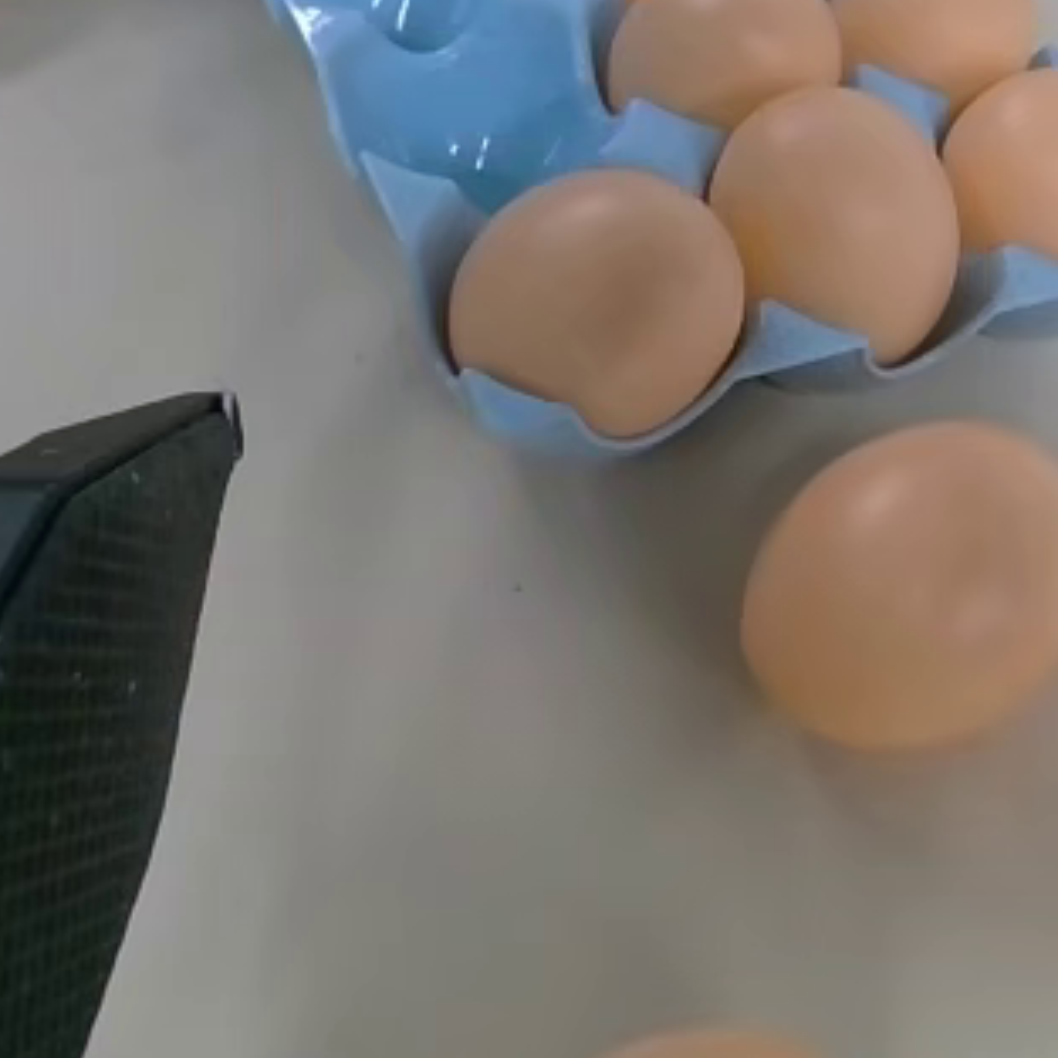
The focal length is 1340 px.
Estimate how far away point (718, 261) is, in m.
0.18
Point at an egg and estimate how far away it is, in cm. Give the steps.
Pixel: (917, 593)
Edges: (790, 719), (1050, 458)
Apparent size = √((1050 − 790)² + (719 − 458)²) = 368 px
Real size ≈ 4.8 cm
Depth = focal length × real size / apparent size = 1340 × 4.8 / 368 = 17.5 cm
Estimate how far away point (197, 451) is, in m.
0.10
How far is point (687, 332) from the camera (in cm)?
17.9
